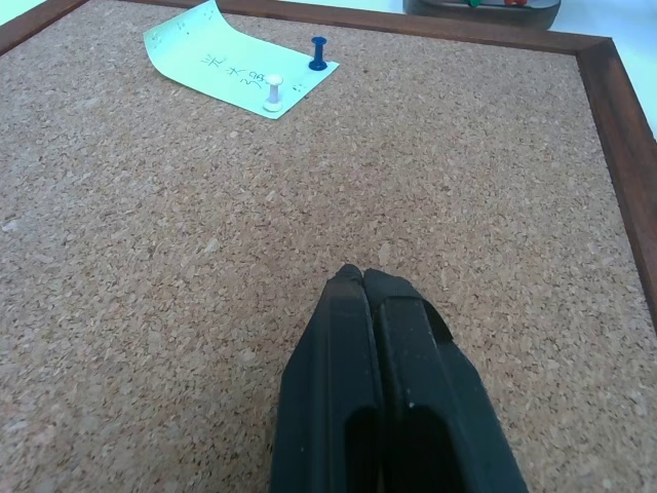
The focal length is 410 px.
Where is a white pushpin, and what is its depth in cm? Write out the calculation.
Position in the image: (272, 105)
Edge pixels: (272, 111), (274, 74)
Apparent size = sqrt((274 - 272)^2 + (111 - 74)^2) = 37 px
True size ≈ 1.4 cm
Depth = focal length * true size / apparent size = 410 * 1.4 / 37 = 15.5 cm
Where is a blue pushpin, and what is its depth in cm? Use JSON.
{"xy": [318, 64], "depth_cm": 17.7}
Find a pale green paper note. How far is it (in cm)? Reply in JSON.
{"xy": [195, 48], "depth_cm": 18.6}
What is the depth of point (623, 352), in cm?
9.6
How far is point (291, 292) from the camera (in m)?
0.105
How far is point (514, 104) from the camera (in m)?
0.163
